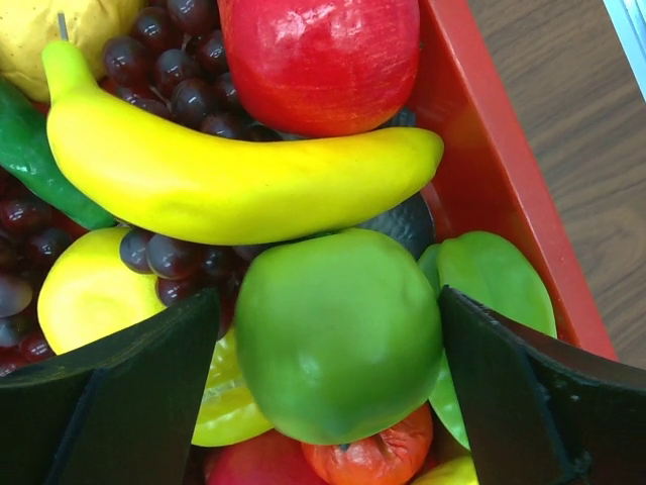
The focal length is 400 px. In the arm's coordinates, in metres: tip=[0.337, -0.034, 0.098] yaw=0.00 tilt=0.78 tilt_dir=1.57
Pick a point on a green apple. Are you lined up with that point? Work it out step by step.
Green apple: pixel (338, 332)
Going straight down, the gripper lands at: (327, 296)
Offset right in the picture ≈ 0.003 m
Offset up in the picture ≈ -0.003 m
Picture right, in the arm's axes = (cos(yaw), sin(yaw)) = (cos(0.00), sin(0.00)) = (1.000, 0.000)
Picture up, in the arm's axes = (-sin(yaw), cos(yaw)) = (0.000, 1.000)
Move = offset right · picture right + offset up · picture up = 0.003 · (1.000, 0.000) + (-0.003) · (0.000, 1.000) = (0.003, -0.003) m
Target = tip + move = (0.337, -0.034) + (0.003, -0.003) = (0.340, -0.037) m
Distance to move = √(0.003² + (-0.003)²) = 0.004 m
Lined up (within 0.02 m)? 0.004 < 0.02, so yes
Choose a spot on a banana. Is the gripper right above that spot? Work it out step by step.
Banana: pixel (233, 176)
Going straight down, the gripper lands at: (327, 296)
Offset right in the picture ≈ -0.029 m
Offset up in the picture ≈ 0.043 m
Picture right, in the arm's axes = (cos(yaw), sin(yaw)) = (cos(0.00), sin(0.00)) = (1.000, 0.000)
Picture up, in the arm's axes = (-sin(yaw), cos(yaw)) = (0.000, 1.000)
Move = offset right · picture right + offset up · picture up = -0.029 · (1.000, 0.000) + 0.043 · (0.000, 1.000) = (-0.029, 0.043) m
Target = tip + move = (0.337, -0.034) + (-0.029, 0.043) = (0.308, 0.009) m
Distance to move = √((-0.029)² + 0.043²) = 0.052 m
Lined up (within 0.02 m)? 0.052 ≥ 0.02, so no
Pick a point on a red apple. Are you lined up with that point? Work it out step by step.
Red apple: pixel (317, 57)
Going straight down, the gripper lands at: (327, 296)
Offset right in the picture ≈ -0.003 m
Offset up in the picture ≈ 0.082 m
Picture right, in the arm's axes = (cos(yaw), sin(yaw)) = (cos(0.00), sin(0.00)) = (1.000, 0.000)
Picture up, in the arm's axes = (-sin(yaw), cos(yaw)) = (0.000, 1.000)
Move = offset right · picture right + offset up · picture up = -0.003 · (1.000, 0.000) + 0.082 · (0.000, 1.000) = (-0.003, 0.082) m
Target = tip + move = (0.337, -0.034) + (-0.003, 0.082) = (0.334, 0.048) m
Distance to move = √((-0.003)² + 0.082²) = 0.082 m
Lined up (within 0.02 m)? 0.082 ≥ 0.02, so no
